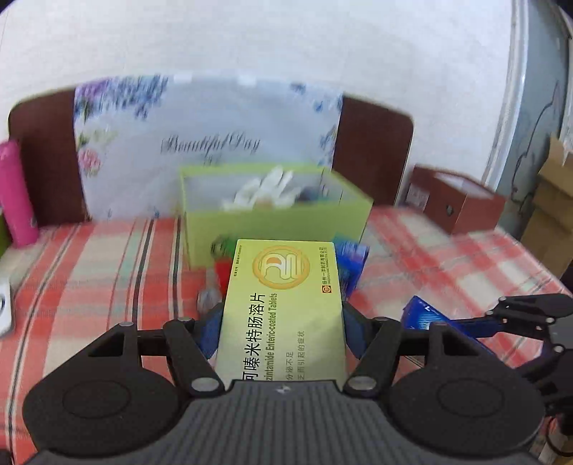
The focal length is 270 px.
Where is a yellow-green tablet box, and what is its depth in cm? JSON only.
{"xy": [283, 283], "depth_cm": 14.6}
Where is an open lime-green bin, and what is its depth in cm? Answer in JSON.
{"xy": [276, 225], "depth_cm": 35.1}
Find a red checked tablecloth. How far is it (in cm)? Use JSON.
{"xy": [107, 272], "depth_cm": 30.9}
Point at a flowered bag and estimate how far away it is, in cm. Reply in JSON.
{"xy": [208, 136], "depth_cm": 41.3}
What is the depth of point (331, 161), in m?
0.518
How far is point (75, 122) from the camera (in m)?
0.305
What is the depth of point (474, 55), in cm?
47.8
